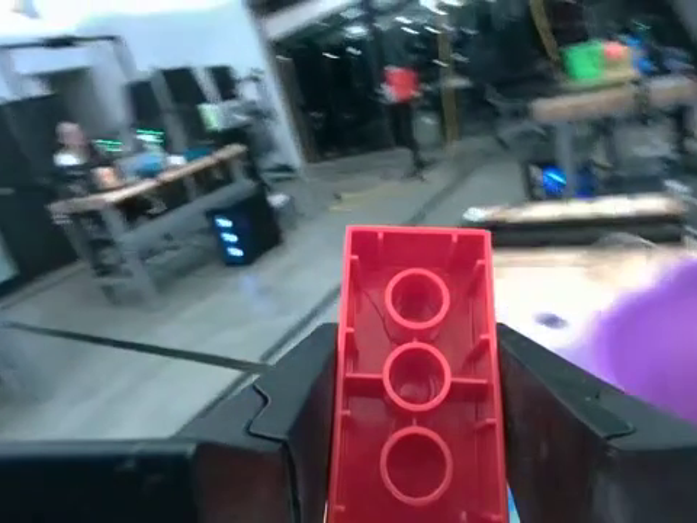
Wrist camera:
Let me know the depth of the surface at <314, 135>. Report lengths in meters. Reply in plain English.
Answer:
The distance from the camera to the surface at <314, 135> is 5.6 metres.
What's the camera depth reading for the surface at <13, 230> in meters? Reply in plain English.
Answer:
The camera sees the surface at <13, 230> at a depth of 4.1 metres.
Which one's further back, the surface at <267, 337> or the surface at <57, 51>? Reply in plain English.
Answer:
Of the pair the surface at <267, 337> and the surface at <57, 51>, the one farther out is the surface at <57, 51>.
Compare the surface at <227, 458> with the surface at <5, 288>: which one is closer to the camera? Reply in plain English.
Answer:
Between the surface at <227, 458> and the surface at <5, 288>, the one closer to the camera is the surface at <227, 458>.
Need depth of the surface at <3, 41> from the camera. Report lengths in meters. Reply in plain English.
Answer:
The estimated depth of the surface at <3, 41> from the camera is 3.7 metres.
